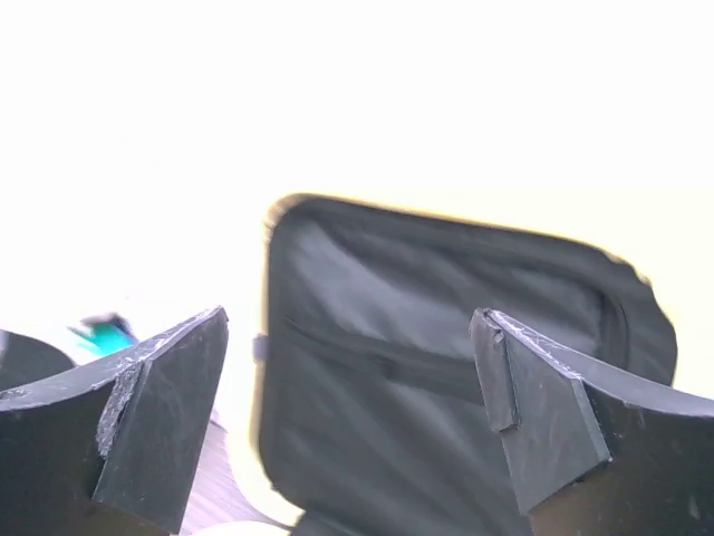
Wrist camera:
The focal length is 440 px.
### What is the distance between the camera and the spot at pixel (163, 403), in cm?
10.2 centimetres

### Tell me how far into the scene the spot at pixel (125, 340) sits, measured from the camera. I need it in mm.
809 millimetres

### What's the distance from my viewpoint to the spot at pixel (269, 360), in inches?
20.0 inches

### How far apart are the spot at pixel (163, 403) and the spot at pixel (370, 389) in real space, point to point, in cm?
35.6 centimetres

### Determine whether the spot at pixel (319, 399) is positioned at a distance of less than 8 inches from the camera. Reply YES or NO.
NO

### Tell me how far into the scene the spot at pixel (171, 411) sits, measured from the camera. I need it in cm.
10.6 centimetres

